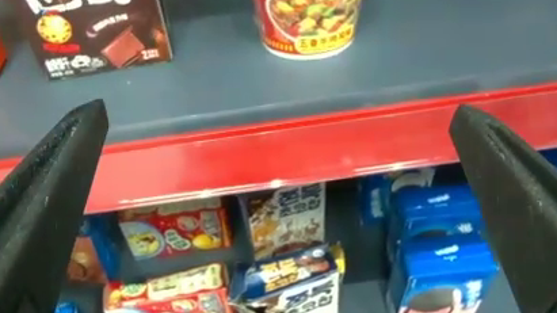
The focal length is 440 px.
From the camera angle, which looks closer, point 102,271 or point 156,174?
point 156,174

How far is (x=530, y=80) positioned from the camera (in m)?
0.285

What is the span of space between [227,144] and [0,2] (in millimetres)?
284

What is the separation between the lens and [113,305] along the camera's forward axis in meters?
0.540

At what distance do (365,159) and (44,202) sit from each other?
221mm

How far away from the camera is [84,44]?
0.928 ft

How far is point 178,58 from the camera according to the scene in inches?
12.21

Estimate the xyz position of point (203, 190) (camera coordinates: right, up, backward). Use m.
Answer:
(-0.046, -0.020, -0.272)

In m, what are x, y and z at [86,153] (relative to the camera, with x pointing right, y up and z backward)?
(-0.047, 0.001, -0.106)

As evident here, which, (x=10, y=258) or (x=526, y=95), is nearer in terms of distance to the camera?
(x=10, y=258)

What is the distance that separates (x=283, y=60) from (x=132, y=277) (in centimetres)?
40.6

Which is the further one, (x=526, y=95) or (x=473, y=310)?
(x=473, y=310)

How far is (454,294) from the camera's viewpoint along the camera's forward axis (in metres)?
0.528

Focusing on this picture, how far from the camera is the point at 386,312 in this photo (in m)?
0.596

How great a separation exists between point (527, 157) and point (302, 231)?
1.571 ft

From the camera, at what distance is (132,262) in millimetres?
600

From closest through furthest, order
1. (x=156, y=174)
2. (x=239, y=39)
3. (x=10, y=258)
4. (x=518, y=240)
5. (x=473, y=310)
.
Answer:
(x=10, y=258)
(x=518, y=240)
(x=156, y=174)
(x=239, y=39)
(x=473, y=310)

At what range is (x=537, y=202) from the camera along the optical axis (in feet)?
0.308

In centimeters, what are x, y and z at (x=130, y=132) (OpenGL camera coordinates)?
(-8.8, 1.5, -26.1)

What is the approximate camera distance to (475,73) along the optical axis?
0.284 m

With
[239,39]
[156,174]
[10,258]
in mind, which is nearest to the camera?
[10,258]

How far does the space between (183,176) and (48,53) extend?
4.92 inches

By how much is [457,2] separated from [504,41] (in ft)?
0.192
